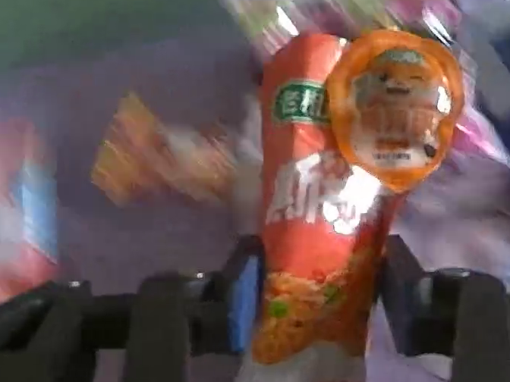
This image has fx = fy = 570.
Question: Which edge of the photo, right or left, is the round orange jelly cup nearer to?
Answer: Right.

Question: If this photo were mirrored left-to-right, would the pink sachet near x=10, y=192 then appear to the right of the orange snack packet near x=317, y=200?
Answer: Yes.

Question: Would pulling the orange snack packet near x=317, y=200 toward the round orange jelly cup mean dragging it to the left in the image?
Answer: No.

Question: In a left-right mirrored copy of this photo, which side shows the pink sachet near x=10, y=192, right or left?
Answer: Right.

